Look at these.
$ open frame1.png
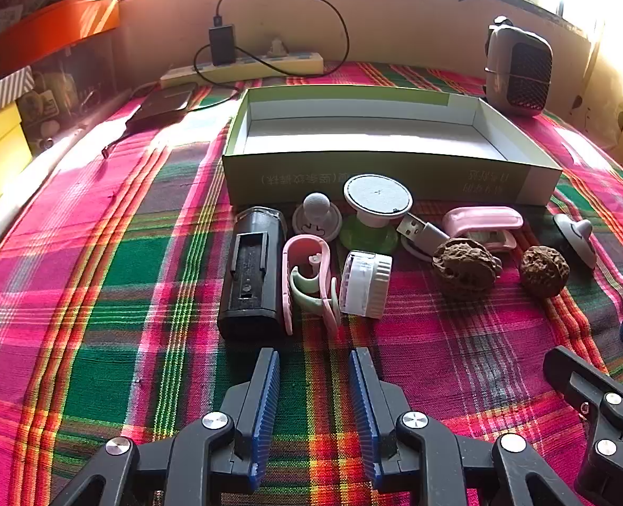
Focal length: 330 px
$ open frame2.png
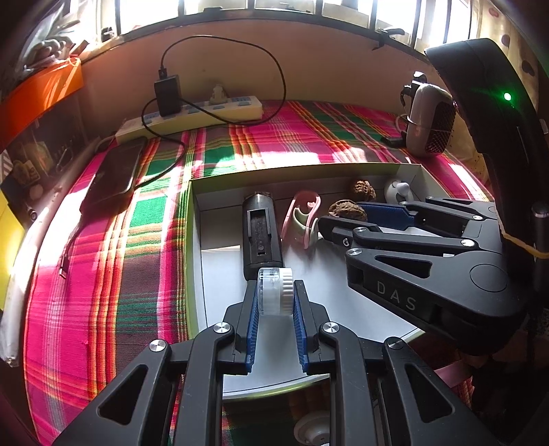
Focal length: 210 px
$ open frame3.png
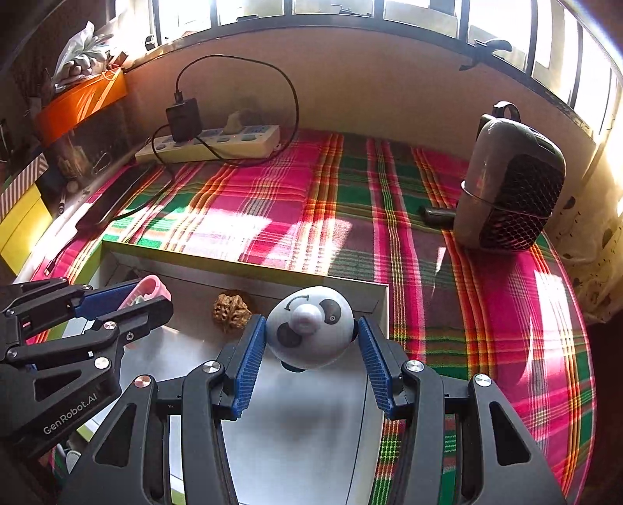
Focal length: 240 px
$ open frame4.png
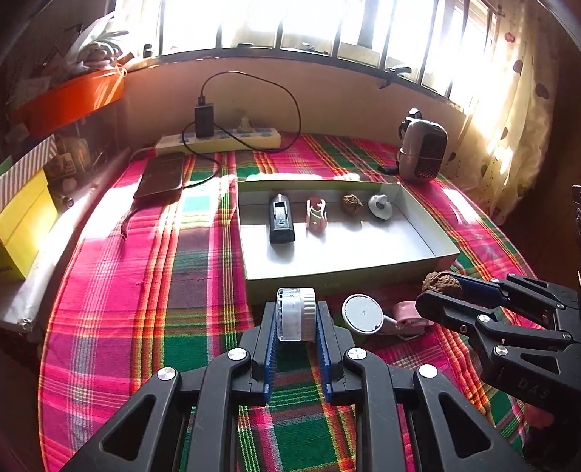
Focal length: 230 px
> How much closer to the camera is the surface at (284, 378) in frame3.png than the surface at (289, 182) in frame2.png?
1.6in
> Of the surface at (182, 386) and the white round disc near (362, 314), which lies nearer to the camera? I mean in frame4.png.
the surface at (182, 386)
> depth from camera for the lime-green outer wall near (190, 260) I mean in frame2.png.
4.6in
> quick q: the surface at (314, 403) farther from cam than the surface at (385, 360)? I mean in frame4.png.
nope
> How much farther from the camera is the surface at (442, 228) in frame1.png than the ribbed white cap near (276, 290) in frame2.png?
2.6in
